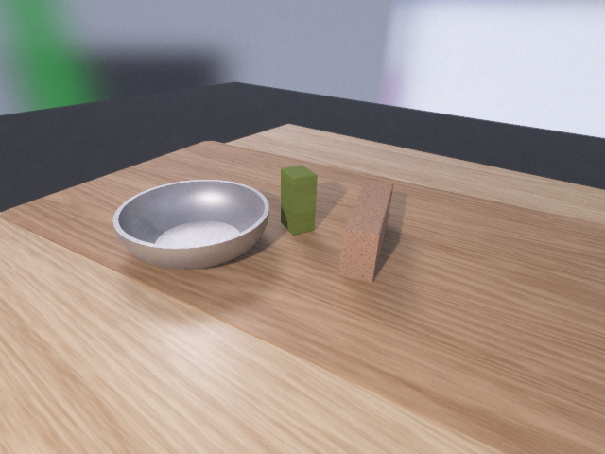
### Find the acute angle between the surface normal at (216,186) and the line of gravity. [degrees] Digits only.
82

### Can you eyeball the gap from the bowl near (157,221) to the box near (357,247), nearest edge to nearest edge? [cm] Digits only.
5.8

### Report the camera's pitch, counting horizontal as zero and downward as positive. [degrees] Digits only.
30

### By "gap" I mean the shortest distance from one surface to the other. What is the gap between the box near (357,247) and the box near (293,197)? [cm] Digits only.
3.4

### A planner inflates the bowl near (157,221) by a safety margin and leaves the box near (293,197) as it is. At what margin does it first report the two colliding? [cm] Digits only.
1.7

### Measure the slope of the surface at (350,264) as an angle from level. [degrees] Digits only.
90

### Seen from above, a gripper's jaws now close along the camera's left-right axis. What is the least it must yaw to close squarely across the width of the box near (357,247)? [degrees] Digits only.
17

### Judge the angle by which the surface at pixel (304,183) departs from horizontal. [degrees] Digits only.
90

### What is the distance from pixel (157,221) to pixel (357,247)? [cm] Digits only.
16.6

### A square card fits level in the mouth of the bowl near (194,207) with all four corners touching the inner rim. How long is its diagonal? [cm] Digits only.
10.4

